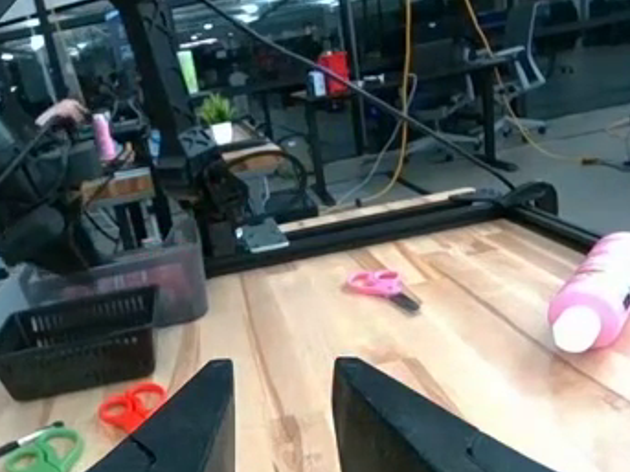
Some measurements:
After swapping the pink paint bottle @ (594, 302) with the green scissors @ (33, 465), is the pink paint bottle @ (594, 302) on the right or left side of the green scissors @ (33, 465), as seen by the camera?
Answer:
Left
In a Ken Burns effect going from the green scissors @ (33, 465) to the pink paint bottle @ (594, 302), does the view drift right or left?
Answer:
Right
